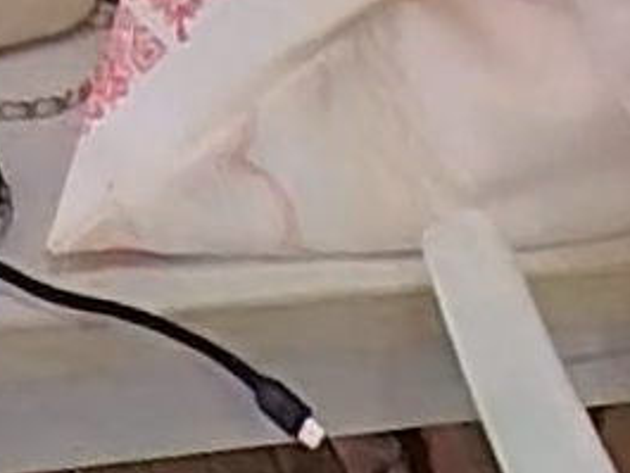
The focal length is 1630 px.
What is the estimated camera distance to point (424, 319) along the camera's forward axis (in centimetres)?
54.7

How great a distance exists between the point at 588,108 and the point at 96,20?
0.25 m

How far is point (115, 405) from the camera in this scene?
53.5cm

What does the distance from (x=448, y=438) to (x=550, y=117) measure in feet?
1.26

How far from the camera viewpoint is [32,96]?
62.2 cm

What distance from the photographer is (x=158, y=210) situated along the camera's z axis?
52.1cm

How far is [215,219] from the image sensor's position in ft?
1.72

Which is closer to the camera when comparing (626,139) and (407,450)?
(626,139)

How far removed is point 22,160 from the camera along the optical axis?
61.6 centimetres

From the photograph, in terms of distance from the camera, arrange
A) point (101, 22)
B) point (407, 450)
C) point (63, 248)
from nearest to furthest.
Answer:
point (63, 248)
point (101, 22)
point (407, 450)

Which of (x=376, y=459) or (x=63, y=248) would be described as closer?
(x=63, y=248)

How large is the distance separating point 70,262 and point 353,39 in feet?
0.39

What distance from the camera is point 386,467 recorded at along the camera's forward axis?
90.0cm

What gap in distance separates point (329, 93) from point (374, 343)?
0.09m

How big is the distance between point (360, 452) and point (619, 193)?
0.39 meters

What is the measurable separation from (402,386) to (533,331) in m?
0.10

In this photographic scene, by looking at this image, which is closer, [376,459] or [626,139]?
[626,139]

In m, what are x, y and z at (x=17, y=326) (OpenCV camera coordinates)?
(-0.092, 0.028, 0.502)

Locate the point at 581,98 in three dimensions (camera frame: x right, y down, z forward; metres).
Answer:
(0.083, -0.043, 0.509)

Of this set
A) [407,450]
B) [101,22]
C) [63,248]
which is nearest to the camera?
[63,248]

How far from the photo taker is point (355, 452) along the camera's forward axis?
0.91m

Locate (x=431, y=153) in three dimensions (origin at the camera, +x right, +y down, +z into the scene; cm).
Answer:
(3.8, -2.8, 54.0)

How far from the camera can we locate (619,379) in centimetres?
61.2
